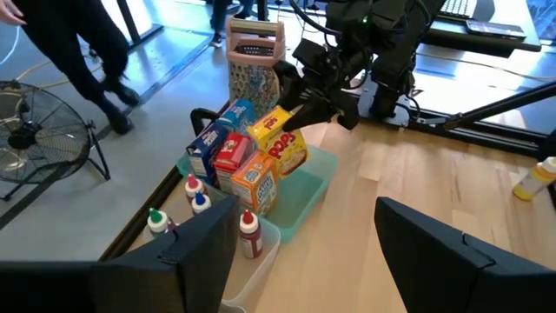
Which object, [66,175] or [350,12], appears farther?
[66,175]

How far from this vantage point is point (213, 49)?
2.773m

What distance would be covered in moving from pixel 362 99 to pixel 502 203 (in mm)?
380

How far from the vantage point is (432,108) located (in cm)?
75.3

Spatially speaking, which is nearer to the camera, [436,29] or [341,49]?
[341,49]

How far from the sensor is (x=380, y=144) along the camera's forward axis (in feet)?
2.153

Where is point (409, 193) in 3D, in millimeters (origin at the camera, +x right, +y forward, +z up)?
(259, 563, -68)

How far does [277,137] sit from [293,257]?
20.2 cm

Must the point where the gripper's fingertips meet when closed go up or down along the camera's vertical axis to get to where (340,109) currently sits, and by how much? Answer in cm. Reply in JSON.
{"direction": "up", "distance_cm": 9.4}

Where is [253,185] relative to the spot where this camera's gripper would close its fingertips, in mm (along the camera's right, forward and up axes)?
(-51, 312, -20)

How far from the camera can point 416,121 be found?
0.679 metres

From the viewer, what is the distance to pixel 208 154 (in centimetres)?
46.9

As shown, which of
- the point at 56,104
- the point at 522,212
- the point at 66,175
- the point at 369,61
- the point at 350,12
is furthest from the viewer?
the point at 66,175

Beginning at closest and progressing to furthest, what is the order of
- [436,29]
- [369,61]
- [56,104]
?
[369,61] → [436,29] → [56,104]

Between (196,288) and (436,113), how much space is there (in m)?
0.770

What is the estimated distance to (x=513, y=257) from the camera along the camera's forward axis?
6.2 cm

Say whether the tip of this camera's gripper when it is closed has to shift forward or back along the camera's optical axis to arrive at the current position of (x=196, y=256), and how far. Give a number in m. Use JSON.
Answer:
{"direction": "back", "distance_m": 0.043}

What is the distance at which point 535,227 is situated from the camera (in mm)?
515

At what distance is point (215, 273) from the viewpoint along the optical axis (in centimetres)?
8.0

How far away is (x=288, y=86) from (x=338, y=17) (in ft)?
0.422

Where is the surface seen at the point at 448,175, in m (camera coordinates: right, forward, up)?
(0.359, 0.596, -0.034)

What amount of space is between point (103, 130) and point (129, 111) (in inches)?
9.47

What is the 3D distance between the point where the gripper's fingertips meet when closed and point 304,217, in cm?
38.4

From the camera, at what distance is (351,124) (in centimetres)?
44.1

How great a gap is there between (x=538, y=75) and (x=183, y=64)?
10.157ft

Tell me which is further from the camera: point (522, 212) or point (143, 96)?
point (143, 96)

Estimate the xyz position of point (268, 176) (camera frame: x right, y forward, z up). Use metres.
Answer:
(-0.019, 0.457, -0.028)
